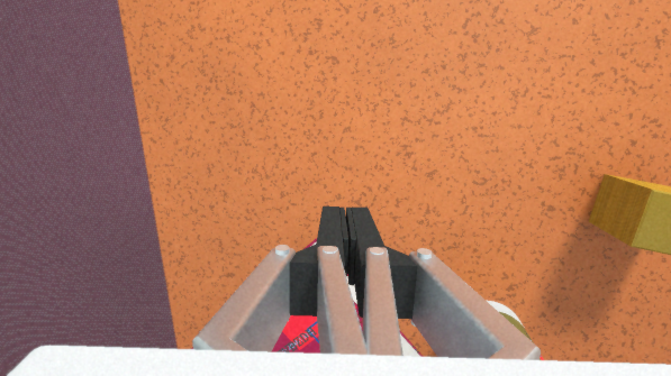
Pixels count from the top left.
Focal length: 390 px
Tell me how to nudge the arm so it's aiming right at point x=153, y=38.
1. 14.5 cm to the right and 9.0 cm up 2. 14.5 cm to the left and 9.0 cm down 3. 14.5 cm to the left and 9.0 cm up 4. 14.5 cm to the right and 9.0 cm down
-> 3
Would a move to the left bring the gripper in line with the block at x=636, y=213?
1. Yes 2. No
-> 2
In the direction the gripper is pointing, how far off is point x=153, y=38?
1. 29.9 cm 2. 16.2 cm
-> 2
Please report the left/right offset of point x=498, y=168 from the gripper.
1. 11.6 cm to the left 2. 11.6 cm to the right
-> 2
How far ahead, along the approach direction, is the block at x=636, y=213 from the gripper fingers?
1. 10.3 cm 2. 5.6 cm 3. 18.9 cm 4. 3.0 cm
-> 2
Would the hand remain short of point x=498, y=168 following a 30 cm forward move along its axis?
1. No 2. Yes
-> 1
